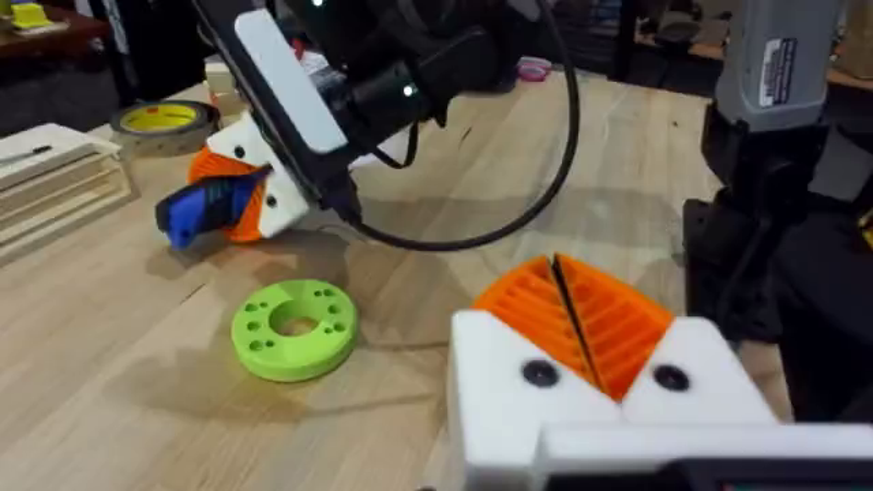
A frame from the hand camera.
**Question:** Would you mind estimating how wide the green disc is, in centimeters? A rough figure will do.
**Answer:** 8 cm.

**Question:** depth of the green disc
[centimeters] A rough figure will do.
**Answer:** 33 cm.

